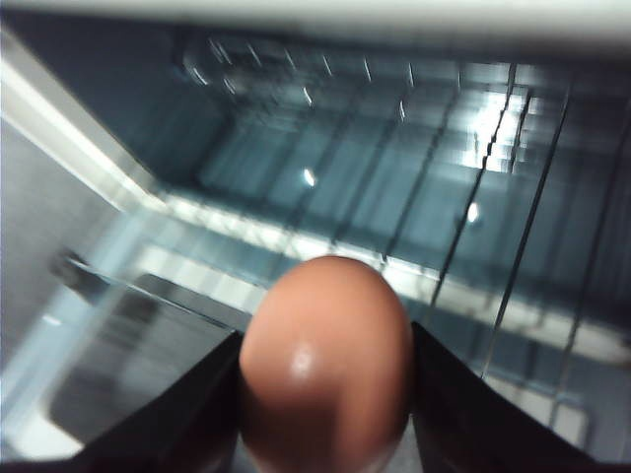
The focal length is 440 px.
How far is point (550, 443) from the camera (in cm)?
6.9
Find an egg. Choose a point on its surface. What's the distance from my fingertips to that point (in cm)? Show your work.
Where the fingertips would meet: pixel (326, 341), depth ≈ 12.3 cm
Egg: pixel (325, 357), depth ≈ 9.2 cm
Forward = object depth − fingertip depth = 9.2 − 12.3 = -3.1 cm
Right of the fingertips ≈ 0.0 cm
Down from the fingertips ≈ -0.4 cm
Straight-line distance = √(forward² + right² + down²) = √((-3.1)² + 0.0² + (-0.4)²) = 3.1 cm
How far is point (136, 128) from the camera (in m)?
0.256
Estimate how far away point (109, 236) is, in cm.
30.9
